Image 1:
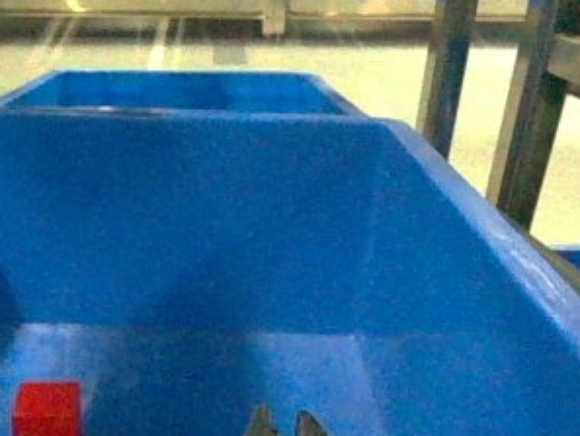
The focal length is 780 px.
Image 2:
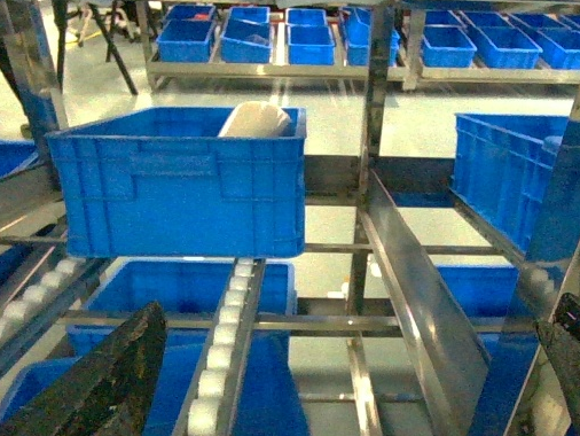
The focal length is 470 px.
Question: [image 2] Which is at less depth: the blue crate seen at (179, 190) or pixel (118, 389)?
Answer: Pixel (118, 389)

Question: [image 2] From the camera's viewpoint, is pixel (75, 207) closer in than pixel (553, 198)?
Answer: No

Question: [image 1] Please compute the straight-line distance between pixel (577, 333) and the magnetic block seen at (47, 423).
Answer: About 28.6 cm

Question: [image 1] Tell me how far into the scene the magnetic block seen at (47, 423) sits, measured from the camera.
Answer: About 41.8 cm

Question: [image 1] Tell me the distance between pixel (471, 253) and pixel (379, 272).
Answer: About 18.9 cm

